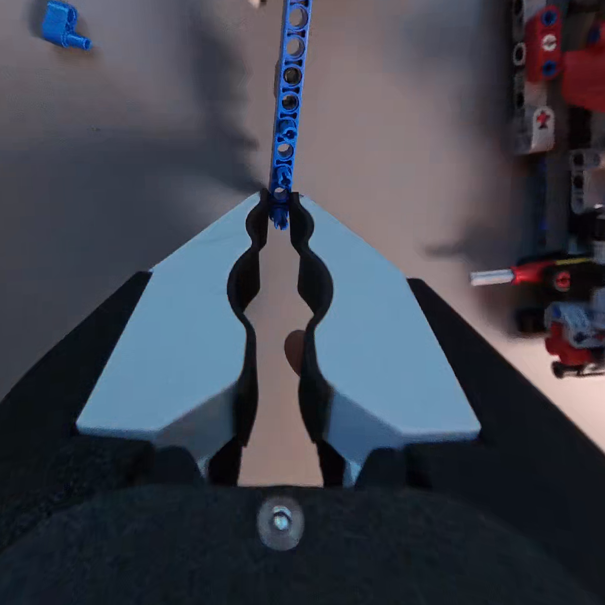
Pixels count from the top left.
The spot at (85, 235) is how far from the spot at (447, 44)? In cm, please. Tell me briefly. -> The straight-line distance between the spot at (447, 44) and the spot at (85, 235) is 16.5 centimetres.
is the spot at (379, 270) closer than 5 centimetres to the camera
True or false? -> false
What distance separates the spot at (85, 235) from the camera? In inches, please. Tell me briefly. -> From the viewpoint of this photo, the spot at (85, 235) is 6.6 inches away.
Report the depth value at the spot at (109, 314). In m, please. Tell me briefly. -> Measured from the camera, the spot at (109, 314) is 0.084 metres away.
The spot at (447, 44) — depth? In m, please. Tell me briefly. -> In camera coordinates, the spot at (447, 44) has a depth of 0.146 metres.
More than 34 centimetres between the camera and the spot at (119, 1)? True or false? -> false
